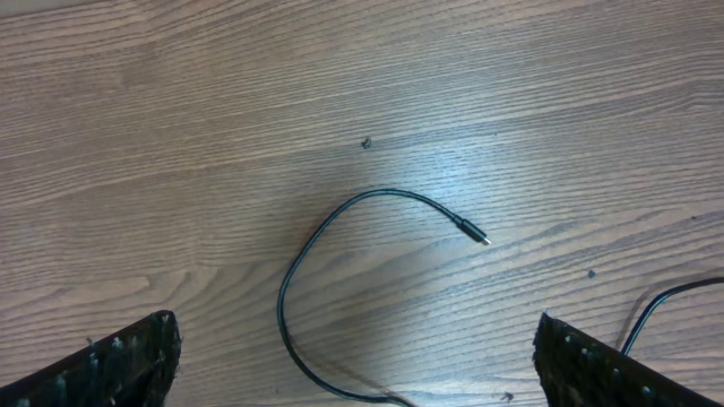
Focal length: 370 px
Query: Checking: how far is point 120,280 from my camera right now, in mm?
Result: That's 328 mm.
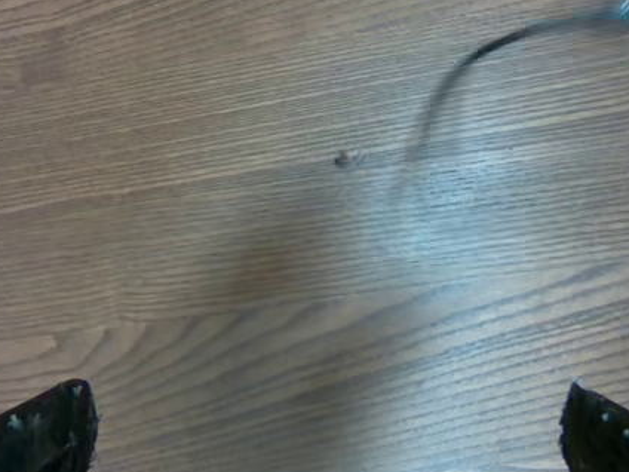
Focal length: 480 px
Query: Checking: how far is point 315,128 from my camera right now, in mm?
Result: That's 319 mm.
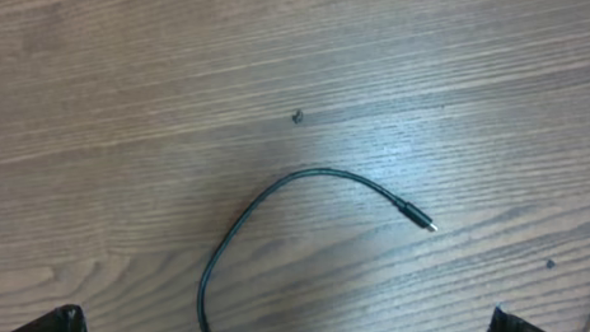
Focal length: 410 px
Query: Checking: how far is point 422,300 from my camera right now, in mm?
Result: That's 305 mm.
